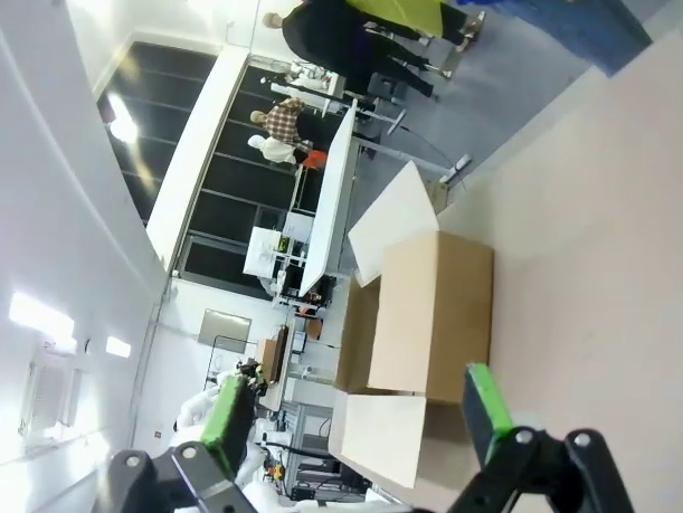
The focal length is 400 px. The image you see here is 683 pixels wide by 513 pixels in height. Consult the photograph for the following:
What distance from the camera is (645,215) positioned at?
336 millimetres

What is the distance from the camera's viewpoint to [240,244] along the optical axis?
5957 mm

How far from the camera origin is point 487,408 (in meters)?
0.11

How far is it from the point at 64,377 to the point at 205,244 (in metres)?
3.25

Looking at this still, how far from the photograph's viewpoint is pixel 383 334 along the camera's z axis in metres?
0.62

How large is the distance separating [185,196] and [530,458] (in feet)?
19.07

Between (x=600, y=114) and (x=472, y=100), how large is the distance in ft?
8.65

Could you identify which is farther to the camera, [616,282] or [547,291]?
[547,291]

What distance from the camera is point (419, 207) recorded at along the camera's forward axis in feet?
2.09

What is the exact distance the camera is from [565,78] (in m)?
1.74

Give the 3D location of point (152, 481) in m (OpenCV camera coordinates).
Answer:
(-0.051, 0.060, 0.089)

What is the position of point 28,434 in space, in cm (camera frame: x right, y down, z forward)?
(-235.0, 132.1, 216.9)

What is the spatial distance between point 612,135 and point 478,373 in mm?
432

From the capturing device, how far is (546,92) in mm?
1888

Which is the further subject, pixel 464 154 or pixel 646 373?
pixel 464 154

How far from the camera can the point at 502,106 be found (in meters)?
2.33

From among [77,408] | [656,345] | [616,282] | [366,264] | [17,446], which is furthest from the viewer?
[77,408]
